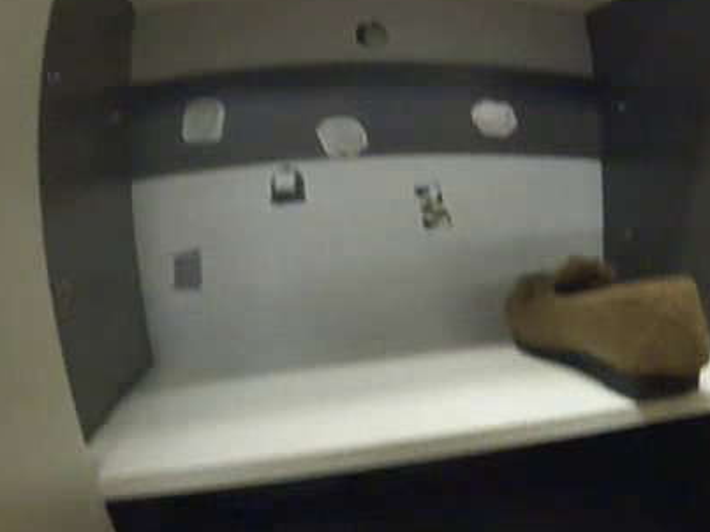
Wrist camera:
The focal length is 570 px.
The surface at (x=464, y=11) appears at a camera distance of 519 millimetres.
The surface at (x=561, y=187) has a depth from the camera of 562 millimetres.
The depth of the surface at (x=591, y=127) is 553 millimetres.
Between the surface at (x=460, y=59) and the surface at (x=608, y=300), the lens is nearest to the surface at (x=608, y=300).
